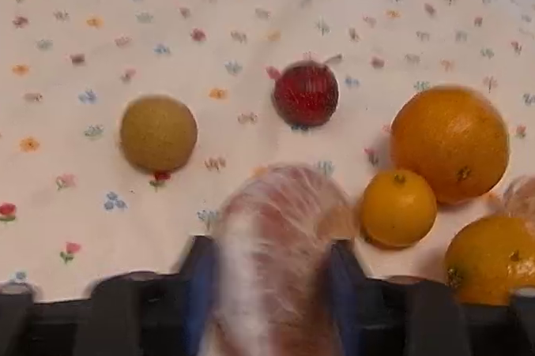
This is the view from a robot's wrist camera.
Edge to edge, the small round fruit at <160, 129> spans 3 cm.
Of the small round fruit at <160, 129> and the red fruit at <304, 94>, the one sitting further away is the red fruit.
